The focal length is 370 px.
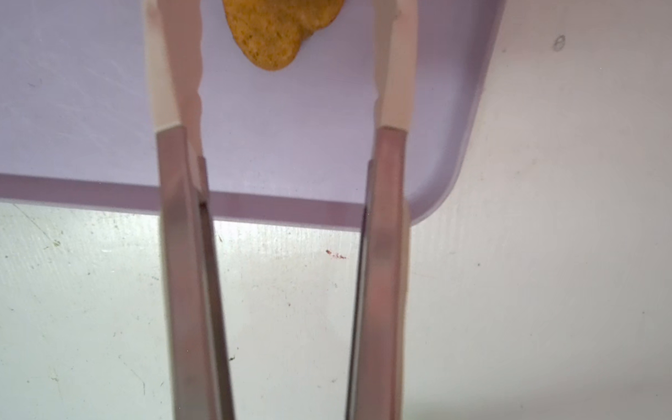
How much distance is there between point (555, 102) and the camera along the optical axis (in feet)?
0.62

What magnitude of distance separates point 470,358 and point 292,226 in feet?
0.48

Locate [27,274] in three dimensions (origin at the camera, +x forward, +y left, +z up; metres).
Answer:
(0.205, 0.189, -0.037)

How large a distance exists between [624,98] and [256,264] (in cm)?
19.9

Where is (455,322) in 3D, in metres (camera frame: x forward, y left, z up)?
(0.240, -0.073, -0.066)

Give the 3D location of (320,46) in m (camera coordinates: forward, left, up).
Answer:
(0.168, 0.008, 0.069)

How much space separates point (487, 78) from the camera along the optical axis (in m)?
0.18

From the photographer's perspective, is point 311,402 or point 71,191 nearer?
point 71,191

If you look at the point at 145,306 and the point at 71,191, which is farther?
the point at 145,306

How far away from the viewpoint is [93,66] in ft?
0.53

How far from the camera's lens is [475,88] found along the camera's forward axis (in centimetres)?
17.9

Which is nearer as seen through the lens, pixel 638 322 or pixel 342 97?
pixel 342 97

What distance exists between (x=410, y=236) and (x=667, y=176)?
130 millimetres

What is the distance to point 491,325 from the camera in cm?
24.3

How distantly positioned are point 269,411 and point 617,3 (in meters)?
0.29

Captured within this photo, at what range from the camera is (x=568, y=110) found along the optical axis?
0.626ft

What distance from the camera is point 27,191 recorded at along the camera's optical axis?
0.18 meters

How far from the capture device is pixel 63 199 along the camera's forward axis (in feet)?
0.59

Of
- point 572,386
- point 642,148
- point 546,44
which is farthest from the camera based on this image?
point 572,386

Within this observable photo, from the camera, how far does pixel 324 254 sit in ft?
0.70

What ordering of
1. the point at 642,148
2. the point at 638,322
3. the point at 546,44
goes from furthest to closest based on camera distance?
the point at 638,322 → the point at 642,148 → the point at 546,44

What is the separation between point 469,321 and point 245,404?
16.3cm

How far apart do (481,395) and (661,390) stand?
0.12 m
